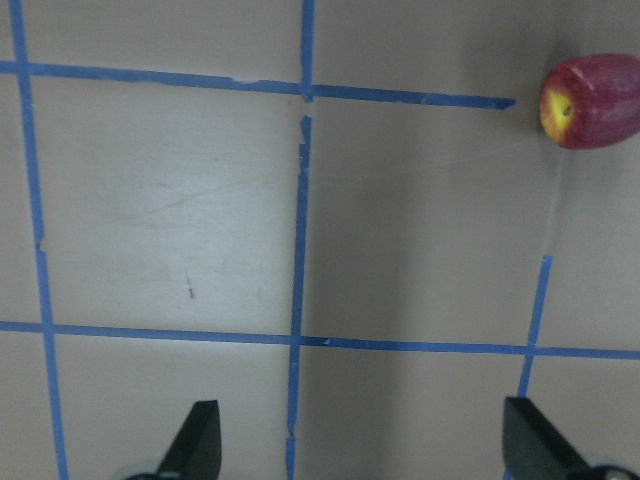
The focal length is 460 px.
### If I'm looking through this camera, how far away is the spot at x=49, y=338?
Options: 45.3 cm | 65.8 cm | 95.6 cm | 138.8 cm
45.3 cm

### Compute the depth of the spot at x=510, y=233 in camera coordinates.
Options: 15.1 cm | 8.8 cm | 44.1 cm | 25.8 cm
44.1 cm

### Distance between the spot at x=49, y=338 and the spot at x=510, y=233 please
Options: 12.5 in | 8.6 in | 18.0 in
18.0 in

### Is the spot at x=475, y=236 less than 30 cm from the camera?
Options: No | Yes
No

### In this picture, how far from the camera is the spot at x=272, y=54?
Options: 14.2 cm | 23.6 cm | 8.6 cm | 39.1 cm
39.1 cm

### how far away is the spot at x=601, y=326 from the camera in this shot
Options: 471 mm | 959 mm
471 mm

